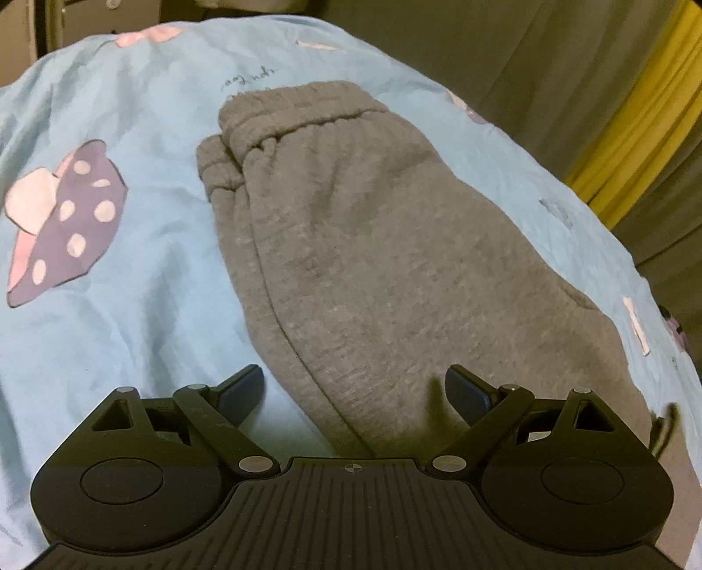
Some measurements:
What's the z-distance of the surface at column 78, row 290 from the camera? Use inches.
5.5 in

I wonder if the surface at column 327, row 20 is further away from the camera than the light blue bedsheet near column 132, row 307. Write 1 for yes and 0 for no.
1

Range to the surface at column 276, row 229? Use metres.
0.162 m

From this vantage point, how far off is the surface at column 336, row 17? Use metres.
1.020 m

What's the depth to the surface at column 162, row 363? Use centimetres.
14.1 cm

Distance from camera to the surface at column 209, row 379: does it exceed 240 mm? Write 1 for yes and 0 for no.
0

